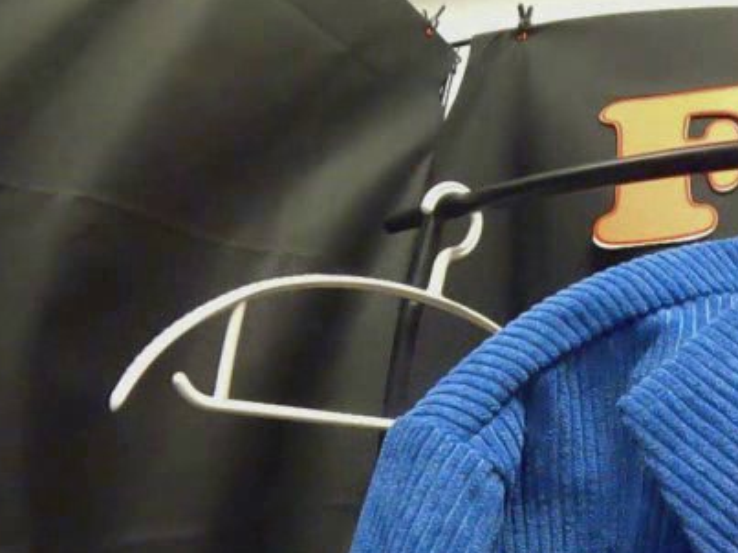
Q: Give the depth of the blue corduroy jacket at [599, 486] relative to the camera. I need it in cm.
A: Approx. 13.0 centimetres
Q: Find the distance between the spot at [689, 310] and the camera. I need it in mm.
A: Approx. 135 millimetres
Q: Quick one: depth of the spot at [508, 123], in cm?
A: Approx. 96.4 centimetres
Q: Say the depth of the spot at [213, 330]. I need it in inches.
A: Approx. 27.7 inches
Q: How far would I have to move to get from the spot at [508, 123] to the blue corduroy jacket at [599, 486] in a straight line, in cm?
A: Approx. 92.0 centimetres
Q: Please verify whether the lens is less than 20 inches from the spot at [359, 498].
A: No
